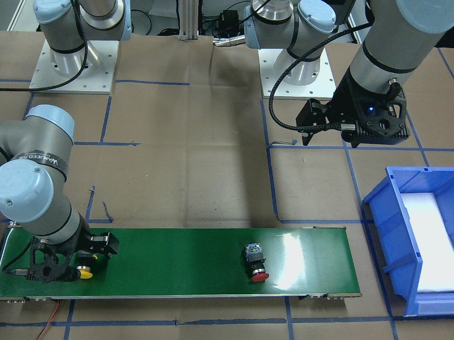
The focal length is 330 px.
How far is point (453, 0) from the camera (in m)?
0.32
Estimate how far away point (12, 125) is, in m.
0.51
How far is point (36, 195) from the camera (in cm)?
43.4
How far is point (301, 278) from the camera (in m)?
0.73
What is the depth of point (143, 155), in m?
0.95
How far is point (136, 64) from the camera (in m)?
1.13
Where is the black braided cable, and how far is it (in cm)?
(290, 65), 106.4 cm
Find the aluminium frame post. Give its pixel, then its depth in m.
(189, 9), 1.090 m
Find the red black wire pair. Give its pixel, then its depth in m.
(58, 302), 0.733 m
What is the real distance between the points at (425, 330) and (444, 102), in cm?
75.4
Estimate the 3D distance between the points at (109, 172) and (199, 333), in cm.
47.6
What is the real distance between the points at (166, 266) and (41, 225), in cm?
31.9
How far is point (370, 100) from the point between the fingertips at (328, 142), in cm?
16.4
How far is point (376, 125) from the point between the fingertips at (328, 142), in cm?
18.2
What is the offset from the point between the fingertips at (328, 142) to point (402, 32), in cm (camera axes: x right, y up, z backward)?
-0.5, 10.0, 24.6
